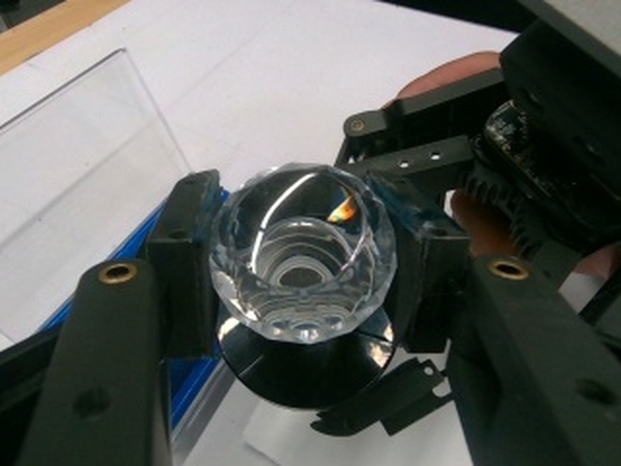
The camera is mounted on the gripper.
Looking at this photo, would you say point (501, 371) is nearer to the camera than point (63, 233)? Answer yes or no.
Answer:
Yes.
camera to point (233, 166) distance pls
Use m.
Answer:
Approximately 0.291 metres.
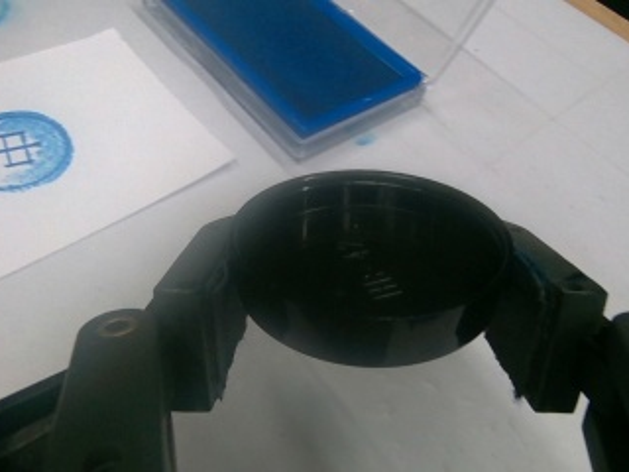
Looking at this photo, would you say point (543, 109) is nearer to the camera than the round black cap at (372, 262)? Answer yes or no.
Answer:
No.
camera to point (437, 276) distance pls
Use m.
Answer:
Approximately 0.085 metres.
